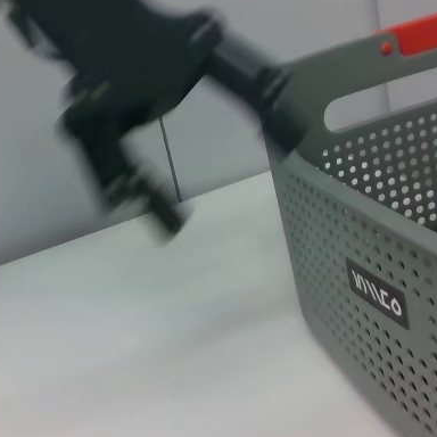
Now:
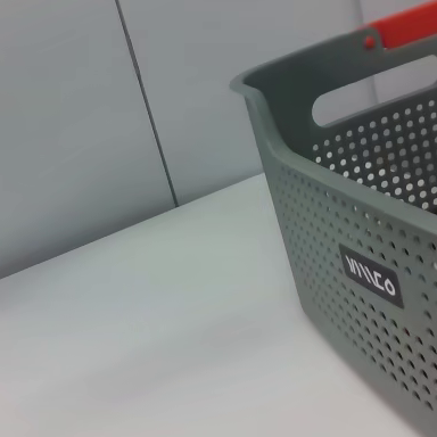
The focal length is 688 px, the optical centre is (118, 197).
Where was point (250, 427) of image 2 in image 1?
[244, 436]
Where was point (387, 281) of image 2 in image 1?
[394, 301]
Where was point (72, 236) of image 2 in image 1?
[72, 225]
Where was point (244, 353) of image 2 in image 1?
[240, 358]
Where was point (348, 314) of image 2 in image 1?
[351, 329]
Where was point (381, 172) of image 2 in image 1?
[391, 181]
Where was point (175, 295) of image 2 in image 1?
[174, 293]
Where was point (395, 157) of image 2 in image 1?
[406, 166]
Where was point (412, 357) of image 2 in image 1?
[414, 379]
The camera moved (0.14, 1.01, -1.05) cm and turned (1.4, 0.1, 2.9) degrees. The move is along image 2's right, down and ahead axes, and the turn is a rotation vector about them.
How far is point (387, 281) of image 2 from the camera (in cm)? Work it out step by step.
In image 1: (394, 301)
Lens distortion: small
Corrected for the turn = (394, 301) rotated by (-1.4, -0.1, -2.9) degrees = (399, 304)
Parallax in y = 304 − 281 = 23 px
Pixels from centre = 304 − 197 = 107 px
Depth = (focal length × move down − pixels from centre × move ahead) / parallax = (688 × 1.01 − 107 × (-1.05)) / 23 = (694.88 − (-112.35)) / 23 = 807.23 / 23 = 35.1 cm
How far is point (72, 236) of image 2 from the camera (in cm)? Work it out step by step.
In image 1: (72, 225)
Lens distortion: small
Corrected for the turn = (72, 225) rotated by (-1.4, -0.1, -2.9) degrees = (73, 244)
Parallax in y = 244 − 236 = 8 px, too small to triangulate
Estimated depth ≈ 82.7 cm
